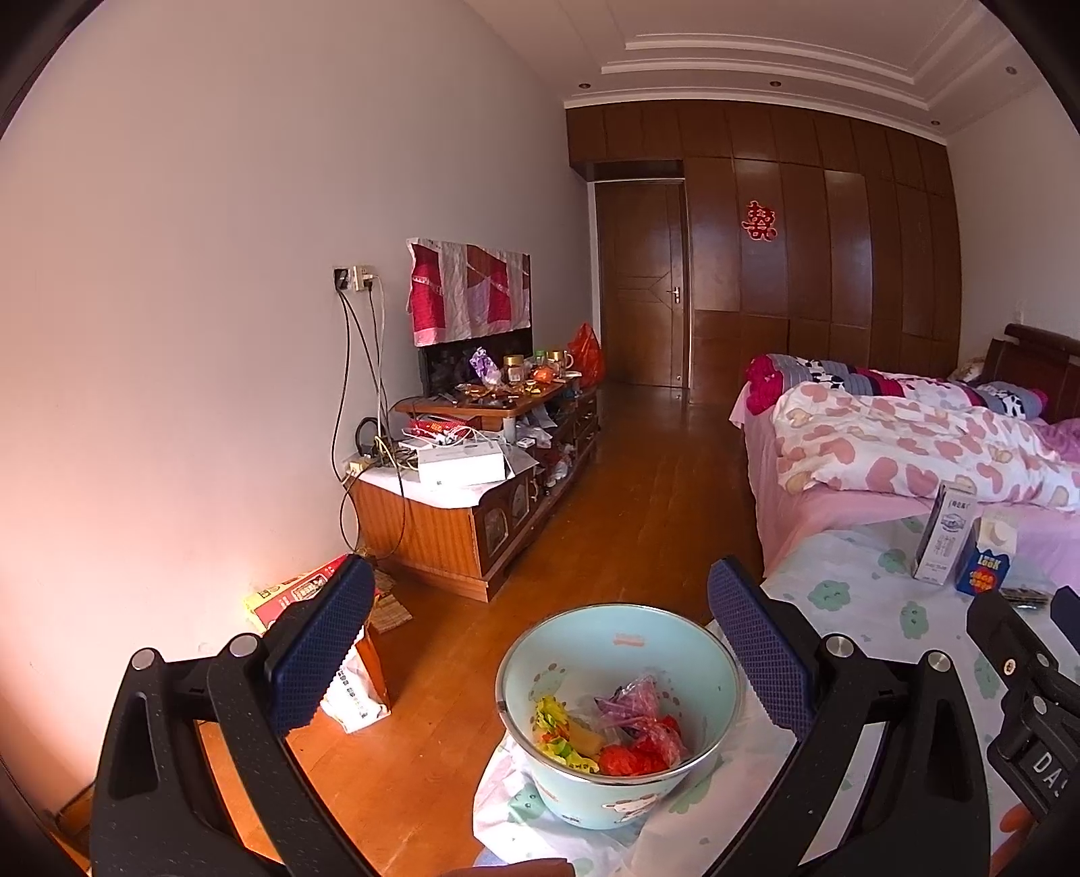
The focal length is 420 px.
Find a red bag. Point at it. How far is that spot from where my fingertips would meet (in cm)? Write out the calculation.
Where the fingertips would meet: pixel (539, 552), depth ≈ 13.1 cm
Red bag: pixel (586, 351), depth ≈ 215.9 cm
Forward = object depth - fingertip depth = 215.9 - 13.1 = 202.8 cm
Right of the fingertips ≈ 24.5 cm
Down from the fingertips ≈ -51.9 cm
Distance = √(forward² + right² + down²) = √(202.8² + 24.5² + (-51.9)²) = 210.8 cm
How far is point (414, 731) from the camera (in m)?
0.797
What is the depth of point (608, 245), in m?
3.818
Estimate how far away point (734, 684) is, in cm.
30.2
